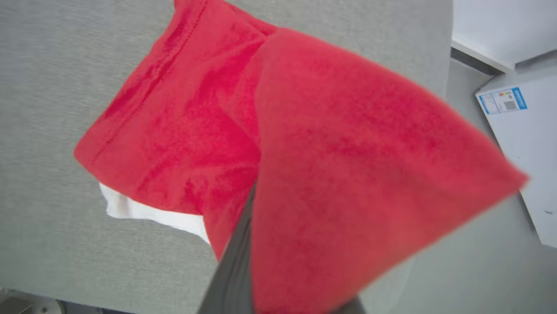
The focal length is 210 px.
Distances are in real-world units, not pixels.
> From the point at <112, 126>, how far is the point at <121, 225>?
8.3 cm
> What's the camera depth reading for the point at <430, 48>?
23.7 cm
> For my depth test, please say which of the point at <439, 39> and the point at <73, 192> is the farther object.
the point at <439, 39>
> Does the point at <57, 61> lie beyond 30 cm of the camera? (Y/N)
N
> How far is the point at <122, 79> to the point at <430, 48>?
31.3 cm
